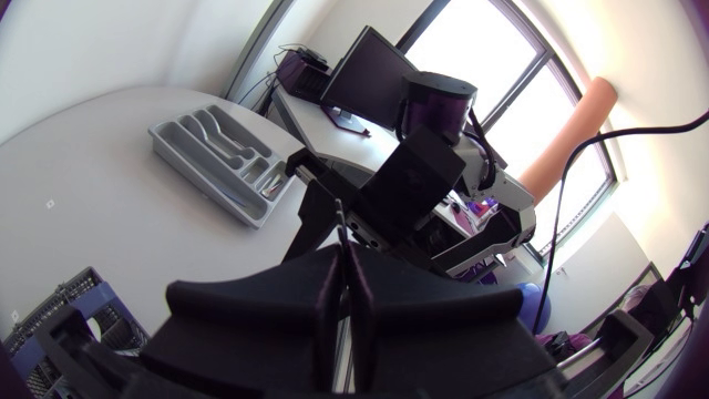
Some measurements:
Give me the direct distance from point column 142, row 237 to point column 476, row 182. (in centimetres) About 52.6 cm.
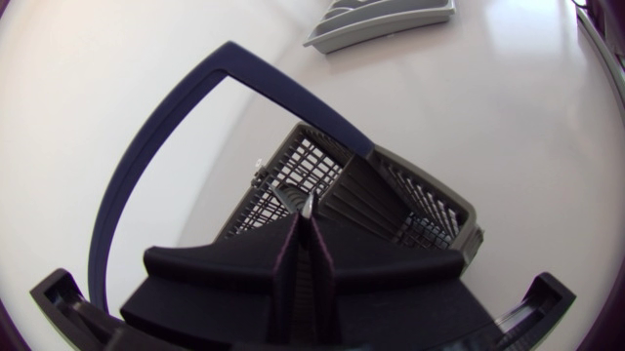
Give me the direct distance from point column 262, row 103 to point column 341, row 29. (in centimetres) About 31.9 cm.
